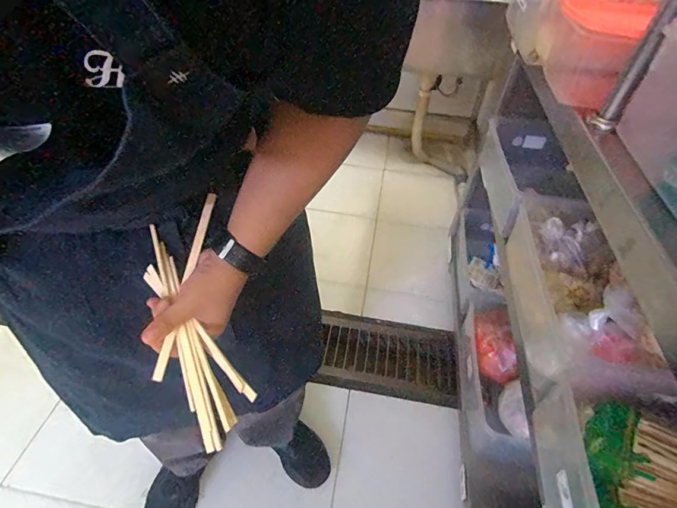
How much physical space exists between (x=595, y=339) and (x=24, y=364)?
1744mm

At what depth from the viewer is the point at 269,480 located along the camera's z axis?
986mm

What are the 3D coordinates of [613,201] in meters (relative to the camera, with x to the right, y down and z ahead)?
(0.296, -0.057, 0.404)

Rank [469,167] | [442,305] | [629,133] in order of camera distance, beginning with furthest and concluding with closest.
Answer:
1. [469,167]
2. [442,305]
3. [629,133]

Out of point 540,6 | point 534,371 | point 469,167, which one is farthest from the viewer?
point 469,167

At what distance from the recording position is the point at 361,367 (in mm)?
1247

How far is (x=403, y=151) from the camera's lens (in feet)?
7.365

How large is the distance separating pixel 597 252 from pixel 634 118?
249 millimetres

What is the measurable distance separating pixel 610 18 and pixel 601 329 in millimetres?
460

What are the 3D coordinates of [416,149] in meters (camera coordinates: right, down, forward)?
(0.412, -0.550, 1.978)

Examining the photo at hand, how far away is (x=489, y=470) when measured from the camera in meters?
0.829

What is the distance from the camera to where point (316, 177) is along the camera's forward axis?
0.415 metres

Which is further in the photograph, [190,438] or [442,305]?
[442,305]

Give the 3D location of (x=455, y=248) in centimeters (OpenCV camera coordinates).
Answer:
(38.9, -1.9, 124.8)

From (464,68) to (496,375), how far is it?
1267 millimetres

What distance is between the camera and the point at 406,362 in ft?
4.133

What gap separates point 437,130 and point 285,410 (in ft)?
5.708

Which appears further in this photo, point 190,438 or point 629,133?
point 190,438

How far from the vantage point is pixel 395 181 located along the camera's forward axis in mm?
2014

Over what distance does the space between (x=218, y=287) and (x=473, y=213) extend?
1180 millimetres

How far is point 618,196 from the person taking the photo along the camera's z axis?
15.78 inches

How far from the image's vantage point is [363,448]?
46.54 inches

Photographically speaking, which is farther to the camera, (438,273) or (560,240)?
(438,273)
